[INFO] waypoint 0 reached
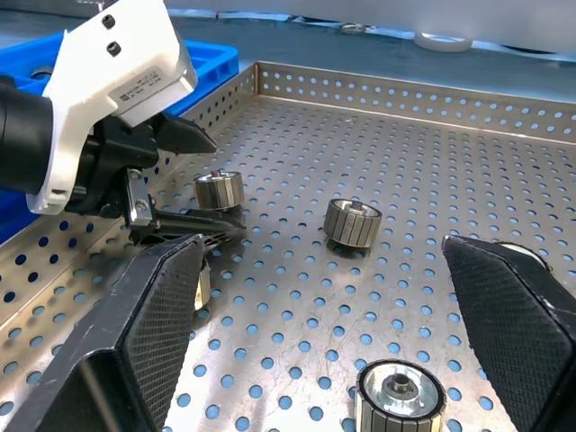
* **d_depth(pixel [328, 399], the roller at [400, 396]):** 0.025 m
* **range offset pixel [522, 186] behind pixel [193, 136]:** 0.047 m
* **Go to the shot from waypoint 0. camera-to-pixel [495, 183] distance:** 0.310 m
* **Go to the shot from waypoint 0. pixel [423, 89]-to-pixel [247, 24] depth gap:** 0.316 m
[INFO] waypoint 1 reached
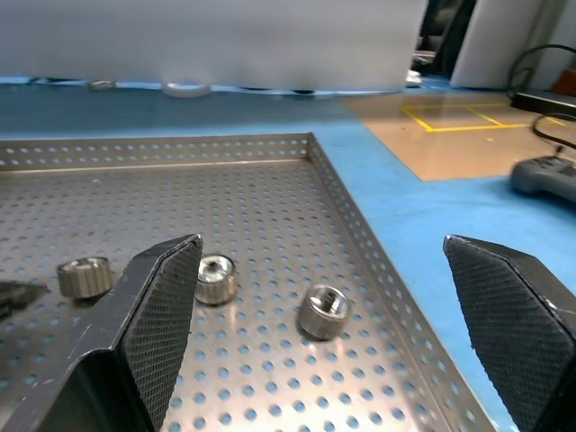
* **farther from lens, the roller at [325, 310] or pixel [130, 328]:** the roller at [325, 310]
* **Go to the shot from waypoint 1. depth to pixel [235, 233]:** 0.362 m
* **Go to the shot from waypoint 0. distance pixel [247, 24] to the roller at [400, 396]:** 0.735 m
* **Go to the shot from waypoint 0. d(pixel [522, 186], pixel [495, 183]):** 0.022 m
